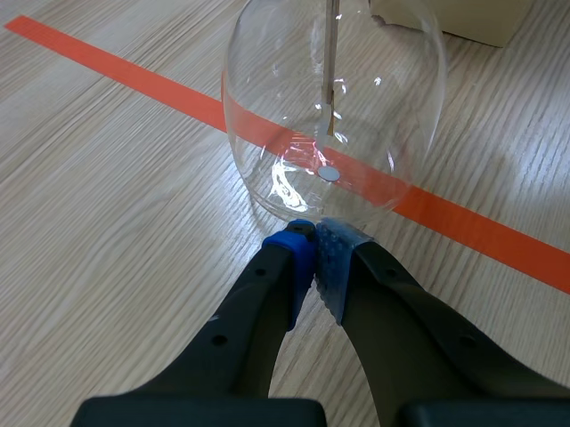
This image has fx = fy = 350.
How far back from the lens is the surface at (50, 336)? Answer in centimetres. 16.3
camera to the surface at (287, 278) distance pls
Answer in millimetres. 117
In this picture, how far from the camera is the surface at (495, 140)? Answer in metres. 0.199
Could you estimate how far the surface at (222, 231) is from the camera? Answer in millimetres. 182
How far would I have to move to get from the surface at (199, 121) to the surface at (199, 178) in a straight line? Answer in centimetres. 4.4
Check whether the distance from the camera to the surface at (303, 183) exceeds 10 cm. Yep.
